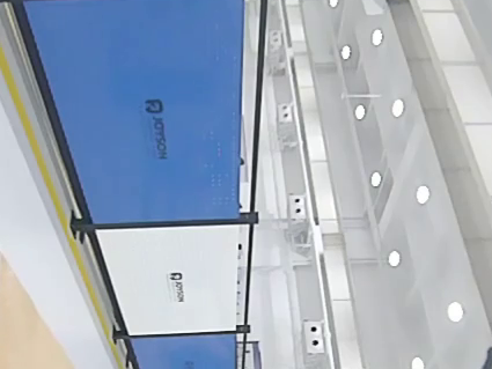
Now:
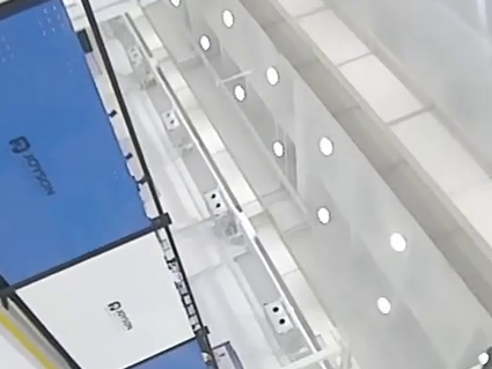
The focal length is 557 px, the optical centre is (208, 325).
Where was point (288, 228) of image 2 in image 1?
[355, 257]
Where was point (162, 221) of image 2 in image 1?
[250, 218]
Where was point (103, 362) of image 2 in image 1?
[144, 321]
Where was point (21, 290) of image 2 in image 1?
[100, 232]
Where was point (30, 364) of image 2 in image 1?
[83, 300]
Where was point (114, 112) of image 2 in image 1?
[248, 106]
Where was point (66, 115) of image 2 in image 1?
[205, 93]
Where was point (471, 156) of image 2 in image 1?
out of view
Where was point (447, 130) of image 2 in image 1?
out of view
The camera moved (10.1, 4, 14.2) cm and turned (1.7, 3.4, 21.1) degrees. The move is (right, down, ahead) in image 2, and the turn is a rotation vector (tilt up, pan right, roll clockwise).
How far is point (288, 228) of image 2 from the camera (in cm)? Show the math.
In image 1: (355, 257)
Lens distortion: small
Without the rotation = (355, 257) rotated by (-1.7, -3.4, -21.1) degrees = (290, 233)
Shift in y = 233 - 228 = 5 px, too small to triangulate
Estimated depth ~ 753.3 cm
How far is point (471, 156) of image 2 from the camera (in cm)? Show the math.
In image 1: out of view, so can't triangulate
Estimated depth ~ 546.5 cm
